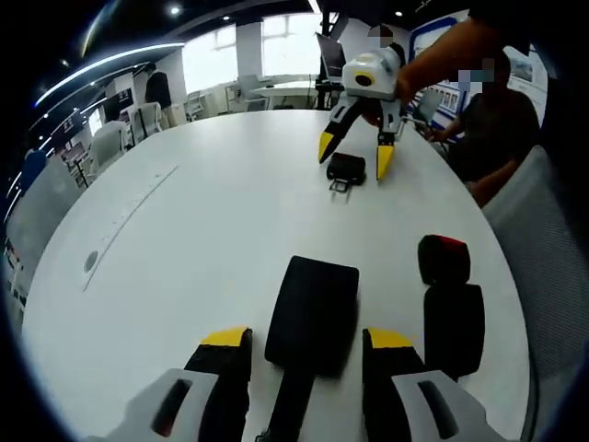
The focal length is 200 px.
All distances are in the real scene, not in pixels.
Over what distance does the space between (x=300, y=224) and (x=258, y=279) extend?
7.4 cm

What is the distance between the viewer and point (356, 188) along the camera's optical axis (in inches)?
9.66

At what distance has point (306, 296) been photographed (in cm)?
11.9

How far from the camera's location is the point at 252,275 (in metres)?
0.16

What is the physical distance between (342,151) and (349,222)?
18.5 cm

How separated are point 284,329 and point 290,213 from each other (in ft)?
0.44

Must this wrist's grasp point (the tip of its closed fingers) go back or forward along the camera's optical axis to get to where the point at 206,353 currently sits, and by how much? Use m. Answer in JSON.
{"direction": "back", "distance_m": 0.044}

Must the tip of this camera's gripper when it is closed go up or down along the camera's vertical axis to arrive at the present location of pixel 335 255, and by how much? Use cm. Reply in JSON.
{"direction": "up", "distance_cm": 4.0}

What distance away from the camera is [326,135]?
26.0 cm

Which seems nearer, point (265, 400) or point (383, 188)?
point (265, 400)

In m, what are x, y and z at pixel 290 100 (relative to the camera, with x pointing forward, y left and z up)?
(2.190, 0.168, 1.822)

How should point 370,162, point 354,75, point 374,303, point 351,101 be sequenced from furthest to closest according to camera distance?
point 370,162, point 351,101, point 354,75, point 374,303

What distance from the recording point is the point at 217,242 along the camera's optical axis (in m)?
0.19

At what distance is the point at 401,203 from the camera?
0.23m

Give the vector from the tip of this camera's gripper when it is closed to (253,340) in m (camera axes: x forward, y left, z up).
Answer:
(0.010, 0.040, -0.019)

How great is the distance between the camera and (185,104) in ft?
8.99

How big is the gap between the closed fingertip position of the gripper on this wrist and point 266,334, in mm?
36

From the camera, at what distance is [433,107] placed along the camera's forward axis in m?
1.71

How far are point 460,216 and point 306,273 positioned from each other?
244 millimetres

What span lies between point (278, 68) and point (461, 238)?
439.6 centimetres

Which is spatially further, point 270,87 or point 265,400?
point 270,87

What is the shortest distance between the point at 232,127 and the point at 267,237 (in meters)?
0.44

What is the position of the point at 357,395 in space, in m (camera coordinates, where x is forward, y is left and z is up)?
(0.096, -0.038, -0.110)

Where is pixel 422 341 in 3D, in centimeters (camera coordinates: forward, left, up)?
(11.6, -9.6, -8.5)

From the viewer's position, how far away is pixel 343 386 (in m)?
0.10

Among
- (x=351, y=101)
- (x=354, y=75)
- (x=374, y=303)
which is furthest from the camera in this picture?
(x=351, y=101)

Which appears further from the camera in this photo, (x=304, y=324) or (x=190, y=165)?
(x=190, y=165)
